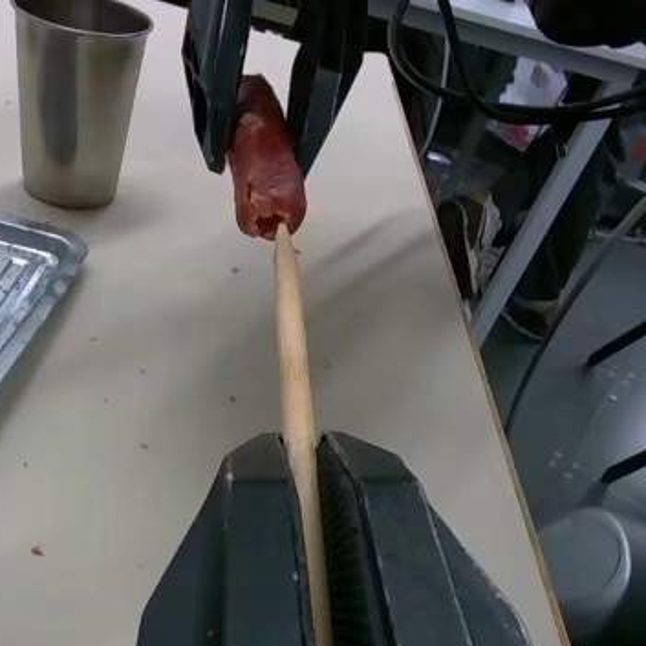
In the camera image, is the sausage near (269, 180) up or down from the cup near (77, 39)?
Down.
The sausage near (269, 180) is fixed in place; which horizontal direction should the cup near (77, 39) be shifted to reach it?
Right.
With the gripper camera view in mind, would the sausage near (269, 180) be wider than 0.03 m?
No.
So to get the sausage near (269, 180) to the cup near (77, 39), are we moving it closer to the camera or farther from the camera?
Farther.
